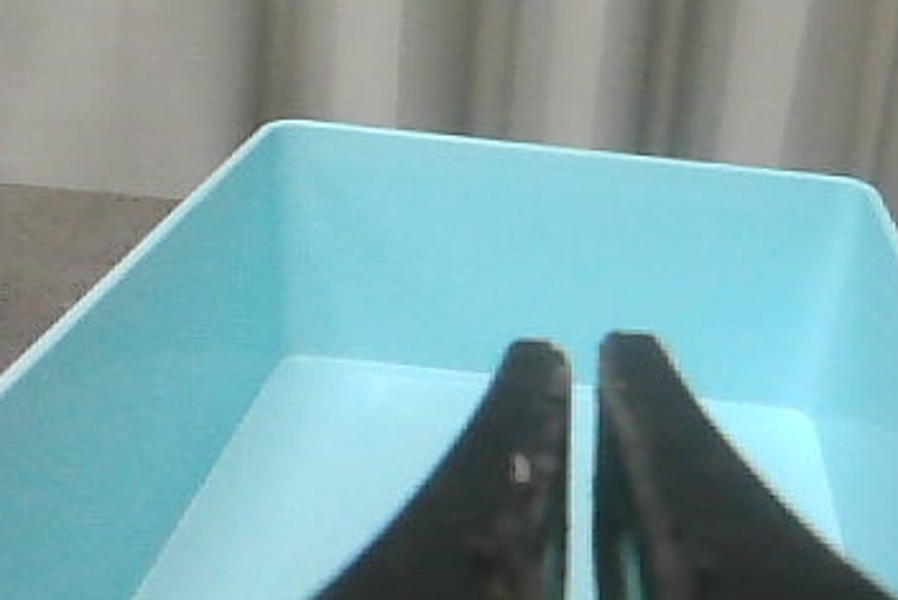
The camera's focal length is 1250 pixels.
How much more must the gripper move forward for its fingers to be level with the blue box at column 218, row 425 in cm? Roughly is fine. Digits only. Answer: 27
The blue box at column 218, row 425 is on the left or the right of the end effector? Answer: left
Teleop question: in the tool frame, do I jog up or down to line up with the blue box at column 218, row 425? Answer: down
